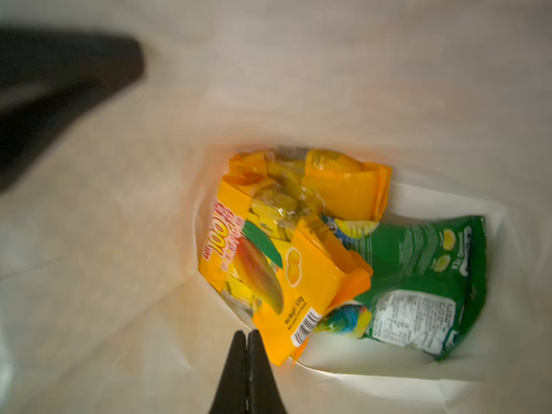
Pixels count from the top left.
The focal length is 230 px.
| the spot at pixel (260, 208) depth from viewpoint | 19.1 centimeters |
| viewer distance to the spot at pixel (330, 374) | 20.1 centimeters |
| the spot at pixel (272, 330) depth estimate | 20.7 centimeters |
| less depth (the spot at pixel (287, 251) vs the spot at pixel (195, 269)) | the spot at pixel (287, 251) |
